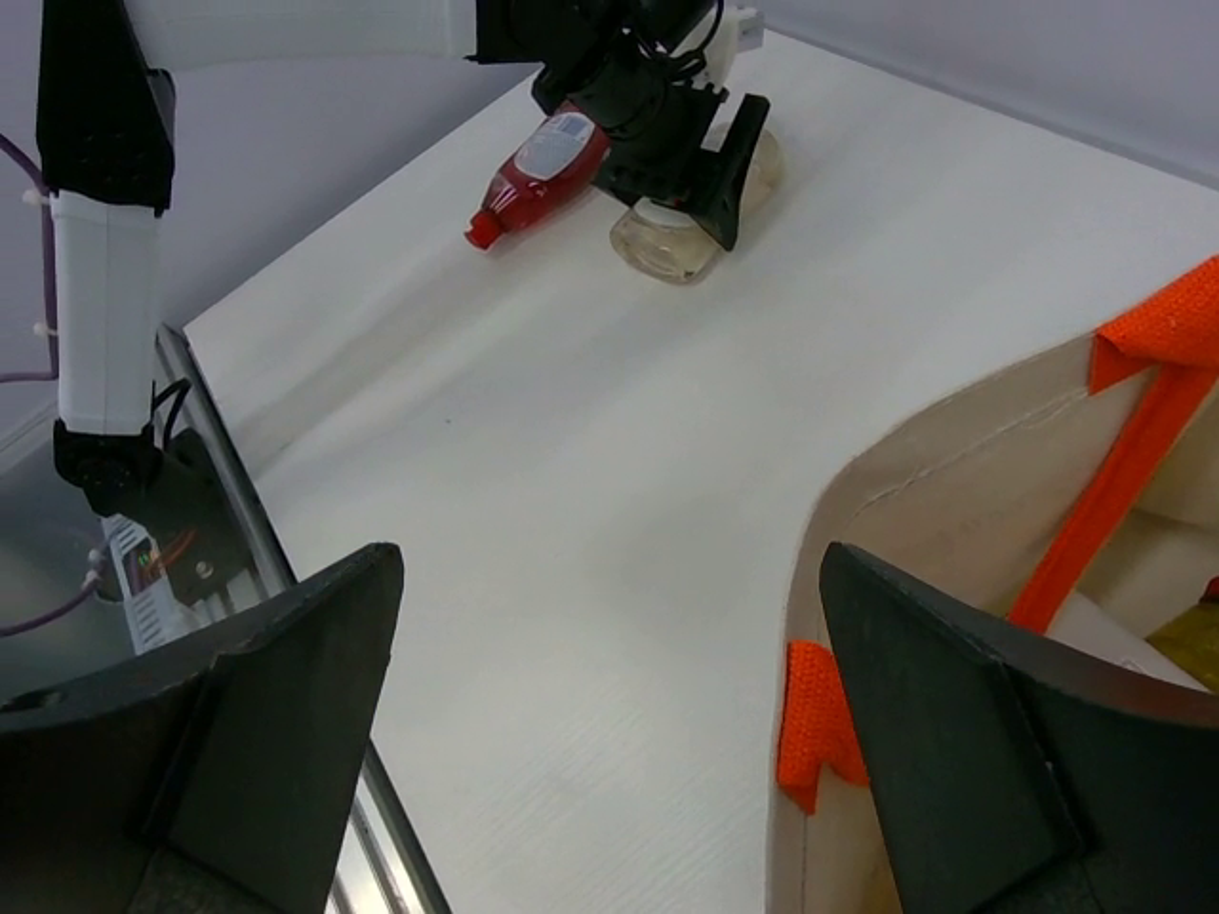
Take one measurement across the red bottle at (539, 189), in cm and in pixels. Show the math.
Real size ≈ 6.9 cm
Edge pixels: (509, 159), (557, 208)
Size in the image = √((557 − 509)² + (208 − 159)²) = 69 px
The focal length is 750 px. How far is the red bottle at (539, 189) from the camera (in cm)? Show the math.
Depth = focal length × real size / size in the image = 750 × 6.9 / 69 = 75.0 cm
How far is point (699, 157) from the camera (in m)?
0.563
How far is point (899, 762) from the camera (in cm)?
11.0
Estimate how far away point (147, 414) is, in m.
0.561
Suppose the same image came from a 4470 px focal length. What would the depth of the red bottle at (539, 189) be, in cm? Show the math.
Depth = focal length × real size / size in the image = 4470 × 6.9 / 69 = 447.0 cm
